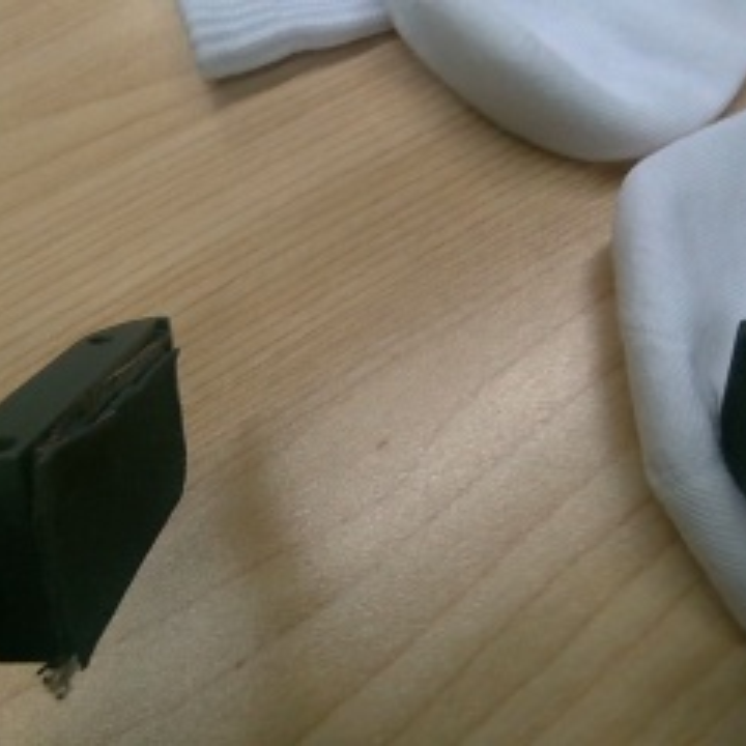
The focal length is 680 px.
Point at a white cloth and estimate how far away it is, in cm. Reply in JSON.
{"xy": [250, 32], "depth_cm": 13.7}
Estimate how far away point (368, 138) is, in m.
0.137
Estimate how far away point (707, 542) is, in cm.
9.4
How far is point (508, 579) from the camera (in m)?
0.103
